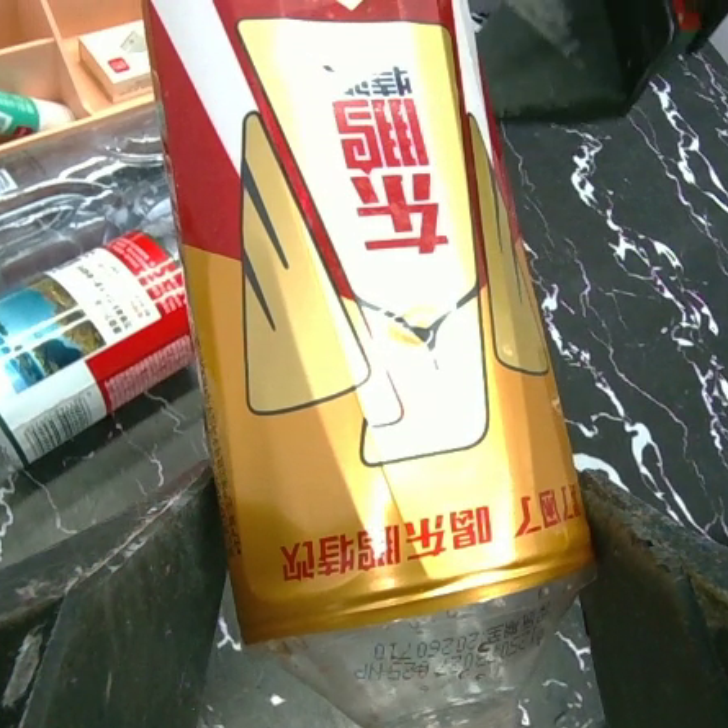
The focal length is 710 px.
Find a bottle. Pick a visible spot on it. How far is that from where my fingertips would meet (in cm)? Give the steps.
Where the fingertips would meet: pixel (401, 488), depth ≈ 14.9 cm
Bottle: pixel (406, 524), depth ≈ 11.0 cm
Ahead = object depth − fingertip depth = 11.0 − 14.9 = -3.9 cm
Right of the fingertips ≈ 0.1 cm
Down from the fingertips ≈ 0.1 cm
Straight-line distance = √(ahead² + right² + down²) = √((-3.9)² + 0.1² + 0.1²) = 3.9 cm
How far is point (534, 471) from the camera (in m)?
0.119
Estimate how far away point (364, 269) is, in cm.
11.5
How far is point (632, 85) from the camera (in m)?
0.270
